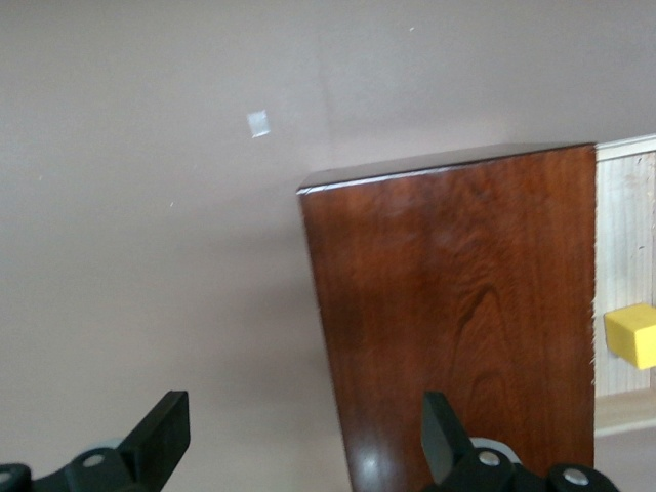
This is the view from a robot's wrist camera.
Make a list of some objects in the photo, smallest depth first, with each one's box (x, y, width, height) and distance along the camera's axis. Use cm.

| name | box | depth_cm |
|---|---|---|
| brown wooden box | [298, 145, 298, 347] | 35.8 |
| yellow block | [604, 303, 52, 66] | 42.9 |
| light wooden shelf | [594, 389, 62, 48] | 46.4 |

